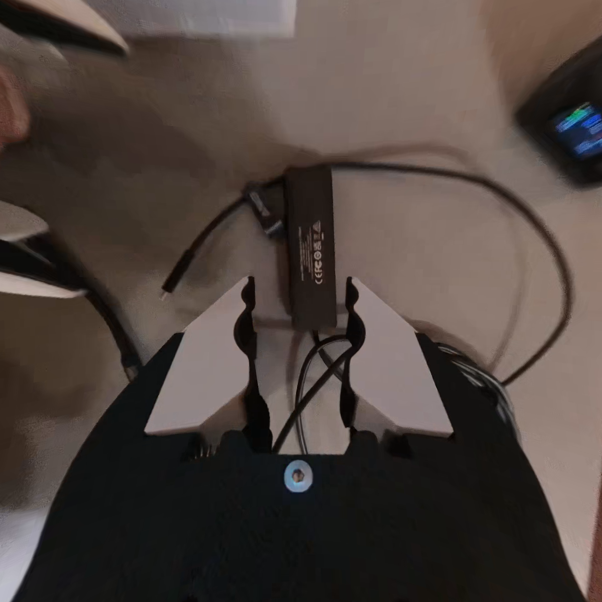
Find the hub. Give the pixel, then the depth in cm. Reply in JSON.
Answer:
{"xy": [313, 247], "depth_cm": 16.9}

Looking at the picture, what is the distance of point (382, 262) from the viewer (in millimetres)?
184

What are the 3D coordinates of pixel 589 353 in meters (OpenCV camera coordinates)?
(0.227, 0.041, 0.199)

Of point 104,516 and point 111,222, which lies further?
point 111,222

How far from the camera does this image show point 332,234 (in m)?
0.169

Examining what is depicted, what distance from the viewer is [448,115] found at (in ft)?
0.558

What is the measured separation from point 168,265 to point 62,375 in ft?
0.395

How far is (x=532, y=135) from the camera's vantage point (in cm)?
16.7

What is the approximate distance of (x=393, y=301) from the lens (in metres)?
0.189

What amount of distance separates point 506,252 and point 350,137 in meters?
0.140

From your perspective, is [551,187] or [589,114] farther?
[551,187]

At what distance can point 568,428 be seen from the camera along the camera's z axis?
20.9cm

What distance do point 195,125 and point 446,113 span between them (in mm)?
168

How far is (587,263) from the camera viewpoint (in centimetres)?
18.7

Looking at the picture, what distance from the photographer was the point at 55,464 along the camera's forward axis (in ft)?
0.676

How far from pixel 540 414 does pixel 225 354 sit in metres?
0.264

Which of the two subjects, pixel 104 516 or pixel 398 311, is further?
pixel 398 311

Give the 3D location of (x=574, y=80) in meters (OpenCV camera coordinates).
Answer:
(0.143, -0.116, 0.133)

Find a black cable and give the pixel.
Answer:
(215, 224)
